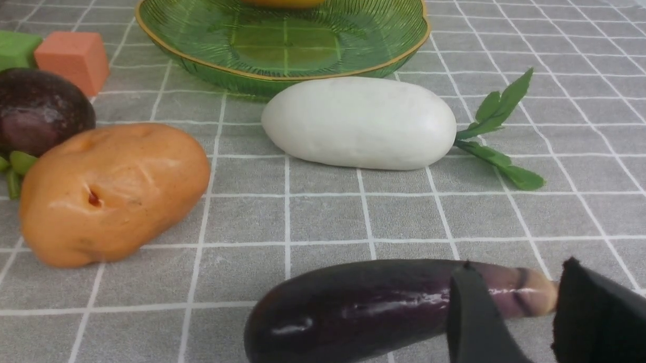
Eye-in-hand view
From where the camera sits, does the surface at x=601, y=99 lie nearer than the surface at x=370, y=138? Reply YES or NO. NO.
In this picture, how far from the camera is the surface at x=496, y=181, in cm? Approximately 31.9 centimeters.
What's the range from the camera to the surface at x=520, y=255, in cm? The camera is 27.3 centimeters from the surface at x=520, y=255.
